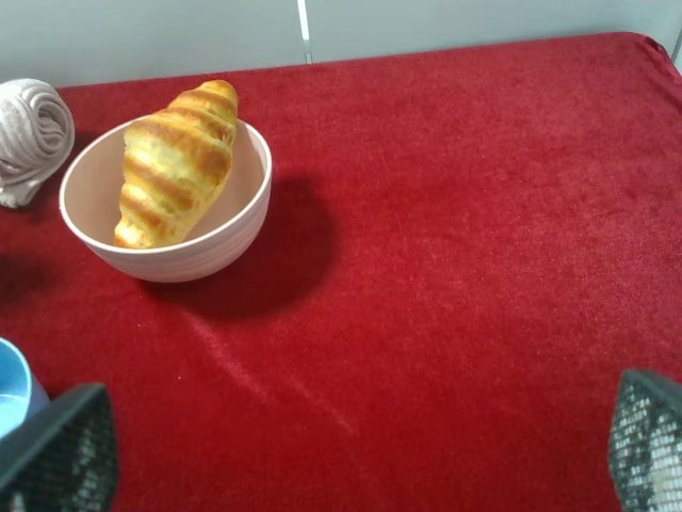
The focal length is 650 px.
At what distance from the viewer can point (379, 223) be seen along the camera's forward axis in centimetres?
52.0

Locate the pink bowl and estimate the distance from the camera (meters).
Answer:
[203,250], 0.430 meters

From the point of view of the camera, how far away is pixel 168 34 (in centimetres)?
67.5

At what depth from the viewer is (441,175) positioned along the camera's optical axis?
0.552m

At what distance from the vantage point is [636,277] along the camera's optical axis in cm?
47.1

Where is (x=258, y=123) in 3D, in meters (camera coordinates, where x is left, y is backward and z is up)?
(0.080, -0.612, 0.126)

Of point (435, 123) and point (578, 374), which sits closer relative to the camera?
point (578, 374)

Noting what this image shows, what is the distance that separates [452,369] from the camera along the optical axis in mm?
430

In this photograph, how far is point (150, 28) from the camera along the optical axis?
0.669 meters

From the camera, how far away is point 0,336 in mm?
468

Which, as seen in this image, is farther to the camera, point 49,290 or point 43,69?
point 43,69

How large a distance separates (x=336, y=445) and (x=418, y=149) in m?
0.284

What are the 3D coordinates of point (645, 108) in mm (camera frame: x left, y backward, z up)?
(-274, -596, 135)

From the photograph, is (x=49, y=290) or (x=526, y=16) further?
(x=526, y=16)

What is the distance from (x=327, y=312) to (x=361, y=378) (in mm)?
60

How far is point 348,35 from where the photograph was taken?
27.13 inches

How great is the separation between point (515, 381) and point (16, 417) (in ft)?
1.058

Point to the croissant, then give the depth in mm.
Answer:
[171, 165], 442 mm

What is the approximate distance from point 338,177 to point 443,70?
0.183 meters
